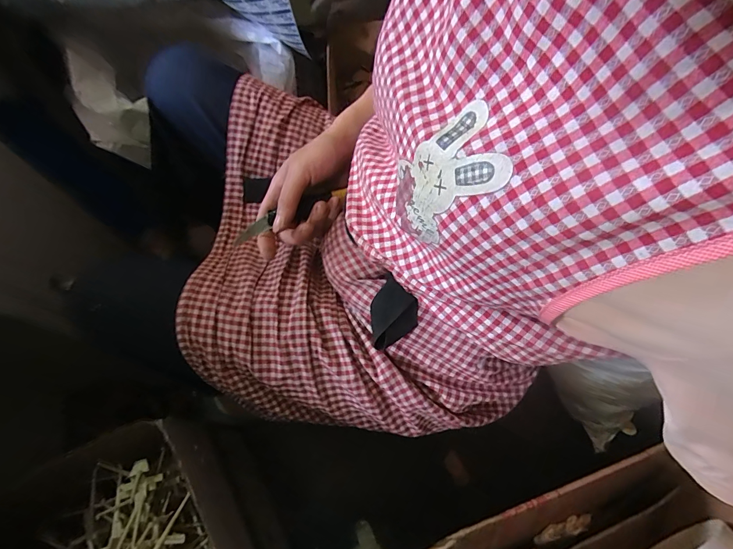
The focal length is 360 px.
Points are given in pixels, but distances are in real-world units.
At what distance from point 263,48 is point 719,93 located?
759mm

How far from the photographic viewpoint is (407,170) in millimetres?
229

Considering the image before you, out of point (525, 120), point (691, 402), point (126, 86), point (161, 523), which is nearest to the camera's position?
point (525, 120)

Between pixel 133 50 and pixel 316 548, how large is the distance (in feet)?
3.288

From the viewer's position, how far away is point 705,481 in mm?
224

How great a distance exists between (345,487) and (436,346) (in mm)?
514

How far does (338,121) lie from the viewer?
0.387m

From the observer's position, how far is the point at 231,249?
1.527 feet

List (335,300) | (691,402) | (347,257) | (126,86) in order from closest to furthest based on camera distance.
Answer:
(691,402) → (347,257) → (335,300) → (126,86)

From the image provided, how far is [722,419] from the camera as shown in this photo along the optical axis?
0.623ft

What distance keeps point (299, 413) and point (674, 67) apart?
1.457 ft

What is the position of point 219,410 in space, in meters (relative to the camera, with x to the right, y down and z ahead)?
(-0.313, 0.290, 0.757)

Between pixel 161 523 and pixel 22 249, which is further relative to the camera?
pixel 22 249

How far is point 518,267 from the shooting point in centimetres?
19.1

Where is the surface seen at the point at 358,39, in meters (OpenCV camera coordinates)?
(-0.016, -0.492, 0.767)

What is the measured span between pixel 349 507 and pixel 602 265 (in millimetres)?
713

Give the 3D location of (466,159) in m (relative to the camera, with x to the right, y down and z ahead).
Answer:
(0.051, -0.058, 0.184)

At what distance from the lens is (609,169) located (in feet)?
0.451

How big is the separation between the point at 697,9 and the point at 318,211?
1.005 feet

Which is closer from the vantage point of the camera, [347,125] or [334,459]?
[347,125]

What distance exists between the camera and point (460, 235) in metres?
0.203

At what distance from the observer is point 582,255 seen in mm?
162

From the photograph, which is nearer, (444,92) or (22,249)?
(444,92)
